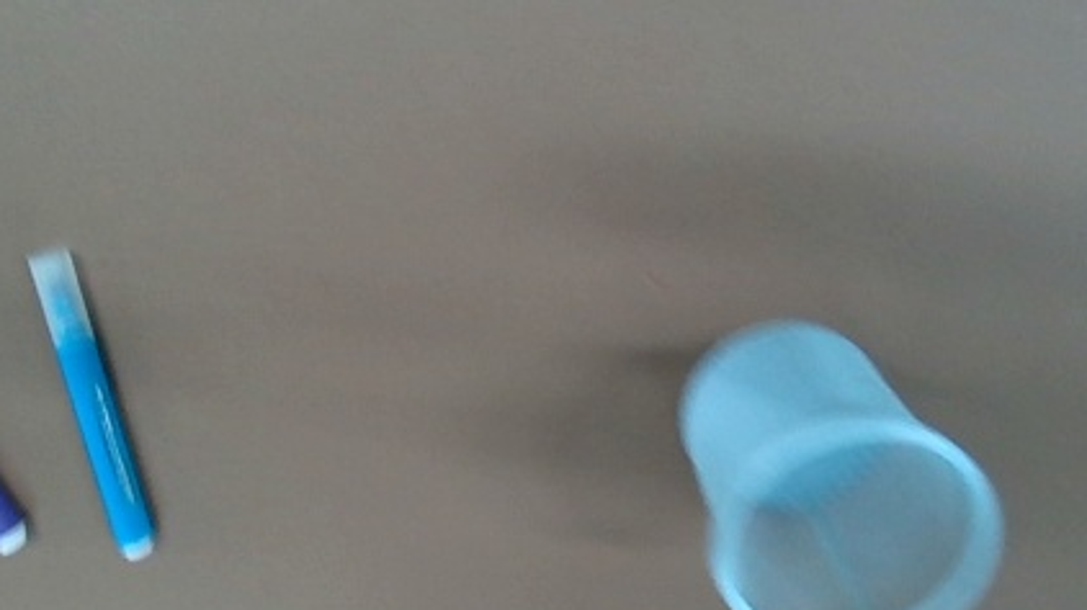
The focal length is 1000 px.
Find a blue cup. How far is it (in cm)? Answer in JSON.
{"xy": [856, 526], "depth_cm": 38.8}
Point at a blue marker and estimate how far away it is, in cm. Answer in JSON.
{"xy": [78, 351], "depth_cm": 39.0}
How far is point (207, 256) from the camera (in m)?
0.38
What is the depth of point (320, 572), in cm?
44.0
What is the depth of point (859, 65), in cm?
35.0
